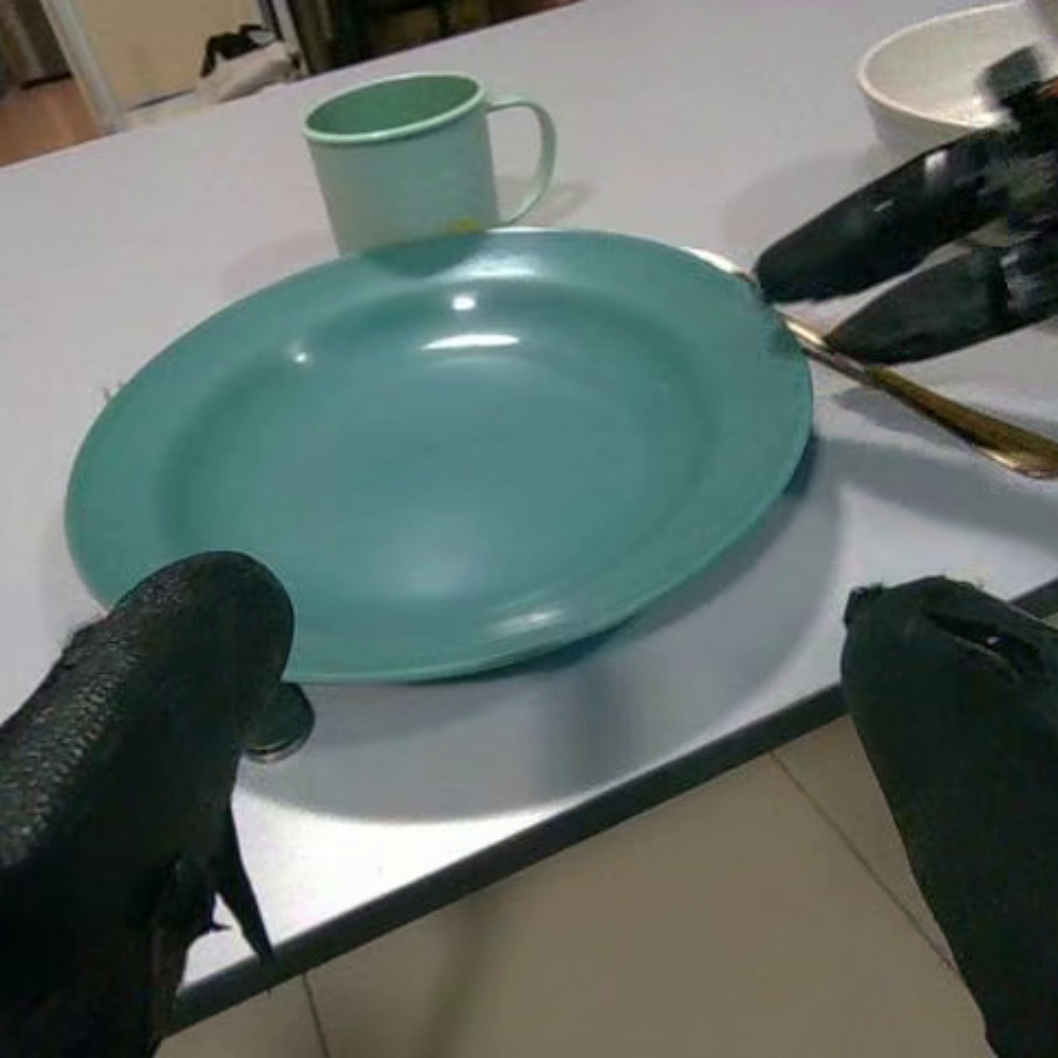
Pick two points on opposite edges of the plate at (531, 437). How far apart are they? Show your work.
Real span ≈ 22.6 cm
Endpoints: (70, 542), (810, 375)
Span in the image = √((810 − 70)² + (542 − 375)²) = 759 px
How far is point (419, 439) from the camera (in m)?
0.322
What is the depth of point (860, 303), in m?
0.340
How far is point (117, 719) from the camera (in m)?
0.066
